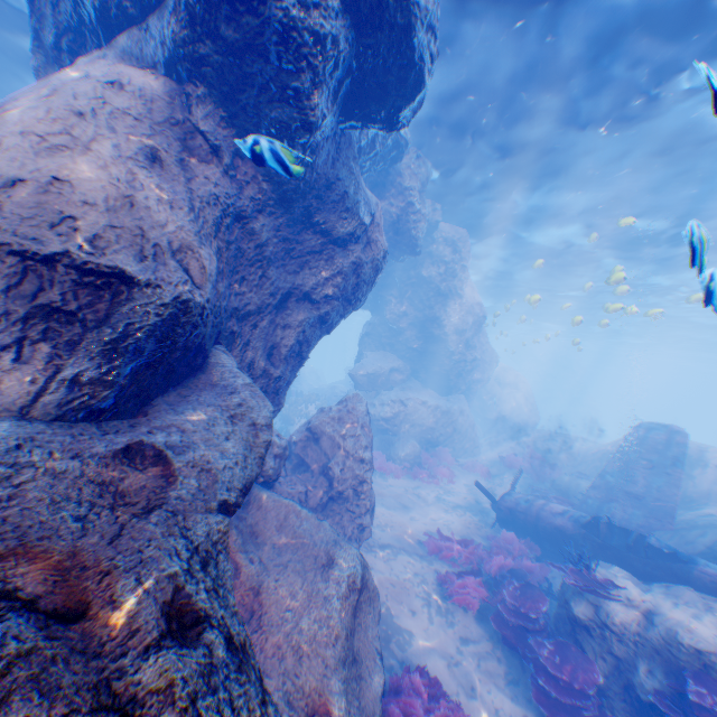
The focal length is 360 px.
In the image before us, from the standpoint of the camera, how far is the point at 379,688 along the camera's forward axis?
223 inches

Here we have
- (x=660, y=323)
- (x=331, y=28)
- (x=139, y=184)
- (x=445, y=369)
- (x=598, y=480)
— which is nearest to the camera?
(x=139, y=184)

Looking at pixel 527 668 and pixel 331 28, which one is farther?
pixel 527 668

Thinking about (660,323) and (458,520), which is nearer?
(458,520)

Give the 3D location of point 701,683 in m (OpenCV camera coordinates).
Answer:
(5.46, 5.17, 5.70)

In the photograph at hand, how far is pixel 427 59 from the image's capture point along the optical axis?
5809mm

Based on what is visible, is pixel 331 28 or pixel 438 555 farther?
pixel 438 555

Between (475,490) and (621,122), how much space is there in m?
14.7

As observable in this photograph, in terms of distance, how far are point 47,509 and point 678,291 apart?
33.5 m

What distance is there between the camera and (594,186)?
46.2 feet

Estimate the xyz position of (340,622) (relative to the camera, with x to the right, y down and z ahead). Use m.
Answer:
(-0.27, 3.80, 5.16)

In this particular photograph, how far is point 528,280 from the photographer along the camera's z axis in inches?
1070

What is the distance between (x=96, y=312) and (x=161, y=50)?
4267mm

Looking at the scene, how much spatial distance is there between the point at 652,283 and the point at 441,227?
16.3 meters

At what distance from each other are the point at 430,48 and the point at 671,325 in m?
40.9

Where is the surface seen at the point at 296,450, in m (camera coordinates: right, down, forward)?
(-1.75, 2.61, 10.12)

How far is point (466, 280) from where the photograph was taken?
19.5 metres

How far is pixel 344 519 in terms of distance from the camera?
30.4 feet

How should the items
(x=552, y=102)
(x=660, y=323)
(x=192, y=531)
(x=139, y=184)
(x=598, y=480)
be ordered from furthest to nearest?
(x=660, y=323)
(x=598, y=480)
(x=552, y=102)
(x=139, y=184)
(x=192, y=531)

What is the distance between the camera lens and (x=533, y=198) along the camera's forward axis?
15.6m

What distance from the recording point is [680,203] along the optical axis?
1438 cm

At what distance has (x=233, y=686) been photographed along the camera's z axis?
1960 millimetres

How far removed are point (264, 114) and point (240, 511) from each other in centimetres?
641
